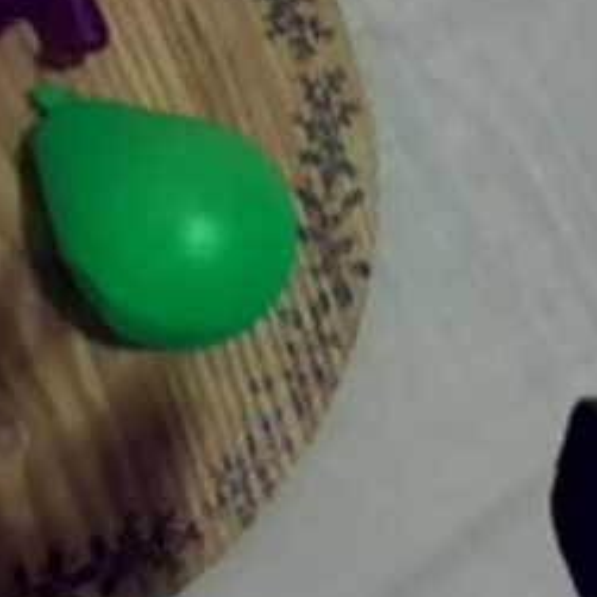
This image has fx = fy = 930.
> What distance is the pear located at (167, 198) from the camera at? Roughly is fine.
~24 centimetres
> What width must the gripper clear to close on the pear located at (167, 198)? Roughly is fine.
~7 centimetres
